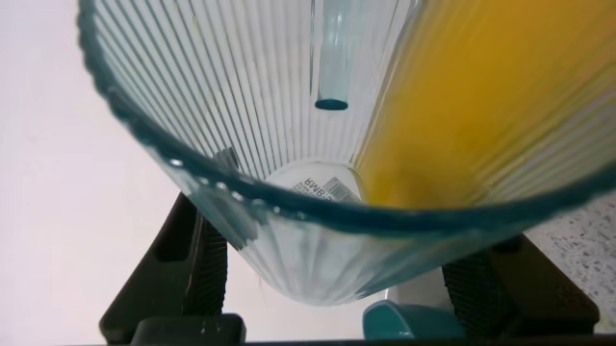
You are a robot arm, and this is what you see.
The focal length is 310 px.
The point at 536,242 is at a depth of 23.5 cm.
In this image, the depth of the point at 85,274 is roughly 44.9 cm.
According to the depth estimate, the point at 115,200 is 41.9 cm from the camera.
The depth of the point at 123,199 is 42.1 cm.
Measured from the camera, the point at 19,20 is 33.0 cm away.
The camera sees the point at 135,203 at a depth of 42.6 cm.
